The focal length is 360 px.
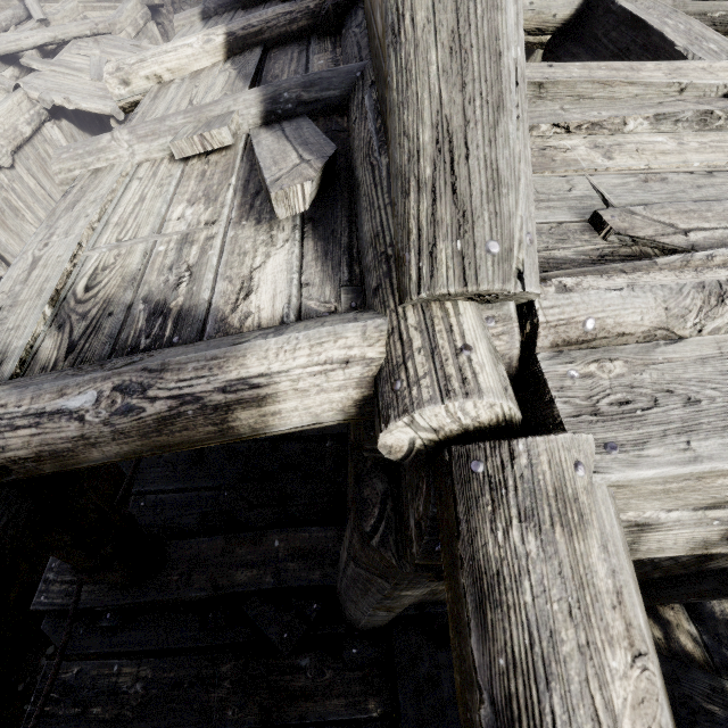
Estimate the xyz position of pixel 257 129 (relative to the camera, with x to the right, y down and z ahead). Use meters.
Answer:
(-0.73, -1.60, 2.49)

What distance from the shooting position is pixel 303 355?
1.21m

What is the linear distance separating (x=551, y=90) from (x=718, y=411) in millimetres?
2368

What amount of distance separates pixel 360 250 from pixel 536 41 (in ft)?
19.6

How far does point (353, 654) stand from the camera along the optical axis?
310cm

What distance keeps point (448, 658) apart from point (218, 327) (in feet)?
10.7

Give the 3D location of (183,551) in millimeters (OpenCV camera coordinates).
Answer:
(-1739, 1805, 3512)

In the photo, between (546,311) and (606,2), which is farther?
(606,2)

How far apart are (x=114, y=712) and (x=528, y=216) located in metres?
4.60

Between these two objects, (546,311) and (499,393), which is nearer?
(499,393)

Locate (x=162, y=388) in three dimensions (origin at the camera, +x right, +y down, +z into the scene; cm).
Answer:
(-70, 8, 126)

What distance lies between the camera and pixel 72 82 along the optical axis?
10.8 meters

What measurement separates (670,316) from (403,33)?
119 cm

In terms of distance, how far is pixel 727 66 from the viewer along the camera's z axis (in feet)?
8.39

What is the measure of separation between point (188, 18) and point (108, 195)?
4630 millimetres

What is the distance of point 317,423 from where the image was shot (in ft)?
4.38

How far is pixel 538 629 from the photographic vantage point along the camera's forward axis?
752 mm

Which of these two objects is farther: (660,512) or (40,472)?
(40,472)

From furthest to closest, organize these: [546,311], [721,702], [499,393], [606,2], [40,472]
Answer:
[606,2]
[721,702]
[40,472]
[546,311]
[499,393]

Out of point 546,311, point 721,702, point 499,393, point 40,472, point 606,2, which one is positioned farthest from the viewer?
point 606,2

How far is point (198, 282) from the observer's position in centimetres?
175

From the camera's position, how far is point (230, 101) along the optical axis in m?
2.54

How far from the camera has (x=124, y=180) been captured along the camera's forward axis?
2561 mm
